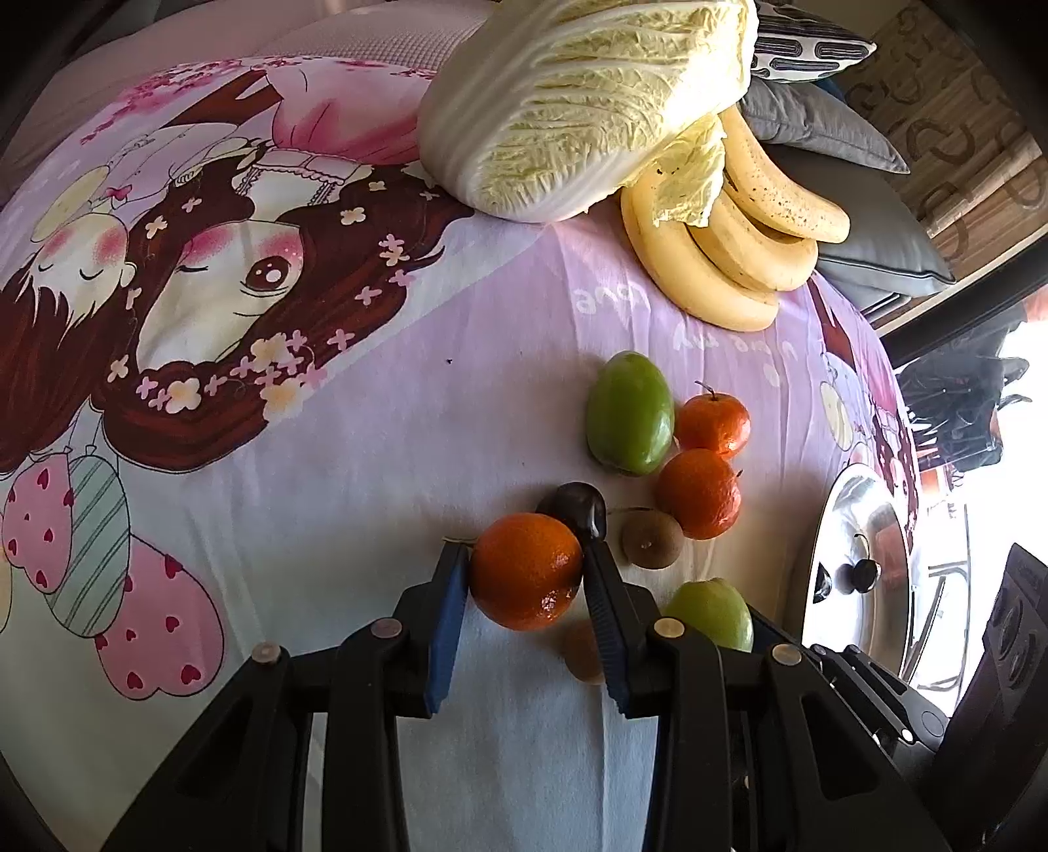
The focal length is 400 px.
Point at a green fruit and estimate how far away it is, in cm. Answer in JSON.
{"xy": [631, 400], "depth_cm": 14.9}
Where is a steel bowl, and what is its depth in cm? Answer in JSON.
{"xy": [860, 525], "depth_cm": 24.0}
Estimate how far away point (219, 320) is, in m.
0.124
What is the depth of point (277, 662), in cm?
6.3
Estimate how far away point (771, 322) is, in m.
0.253
